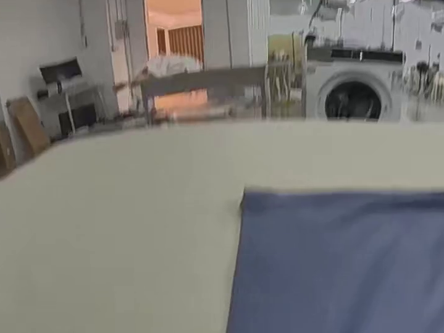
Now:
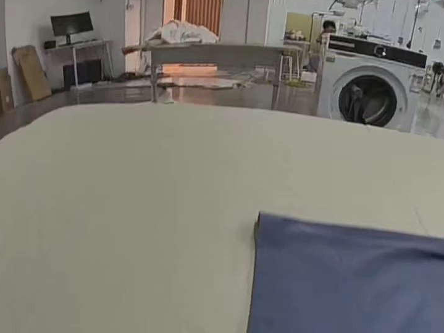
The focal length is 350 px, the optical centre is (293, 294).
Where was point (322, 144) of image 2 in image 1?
[305, 140]
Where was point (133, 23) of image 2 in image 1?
[120, 64]
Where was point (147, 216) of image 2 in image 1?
[147, 210]
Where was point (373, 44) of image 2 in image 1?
[350, 49]
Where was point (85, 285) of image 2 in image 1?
[94, 263]
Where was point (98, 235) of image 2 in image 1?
[104, 228]
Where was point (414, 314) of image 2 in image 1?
[391, 251]
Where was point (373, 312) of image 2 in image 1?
[351, 252]
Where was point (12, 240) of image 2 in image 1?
[28, 243]
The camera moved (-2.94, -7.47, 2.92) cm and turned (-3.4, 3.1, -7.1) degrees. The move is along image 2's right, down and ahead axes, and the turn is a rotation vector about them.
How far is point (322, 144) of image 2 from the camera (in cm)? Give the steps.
Same point in image 1: (305, 140)
Lens distortion: too large to triangulate
Depth by eye ≈ 72.2 cm
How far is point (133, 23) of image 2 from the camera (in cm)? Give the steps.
Same point in image 1: (120, 64)
Lens distortion: too large to triangulate
Depth by eye ≈ 461.2 cm
